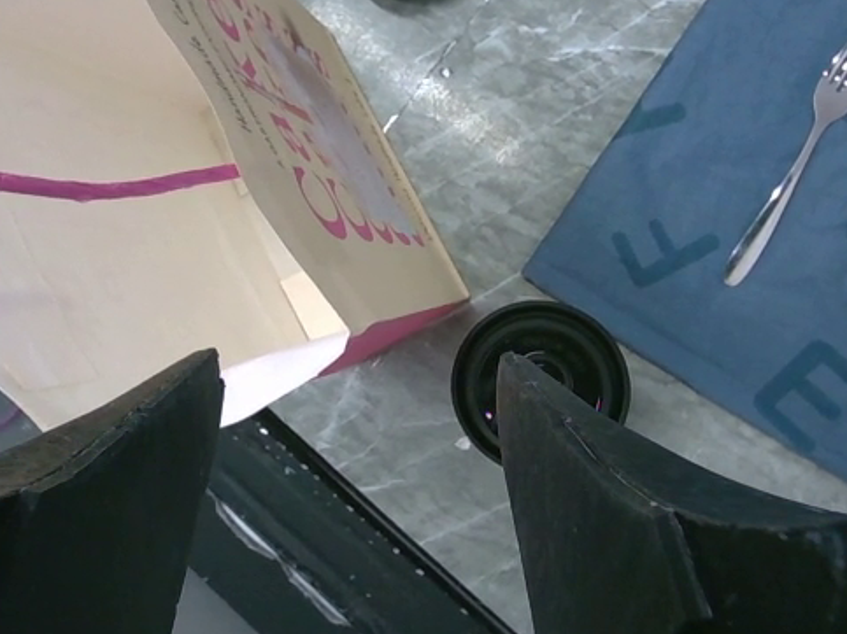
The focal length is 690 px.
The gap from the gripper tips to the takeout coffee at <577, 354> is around 21.4 centimetres.
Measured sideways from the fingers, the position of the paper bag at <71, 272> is 12.8 centimetres to the left.
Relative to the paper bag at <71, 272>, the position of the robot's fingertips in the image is lower.
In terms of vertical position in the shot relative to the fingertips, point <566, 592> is further down.
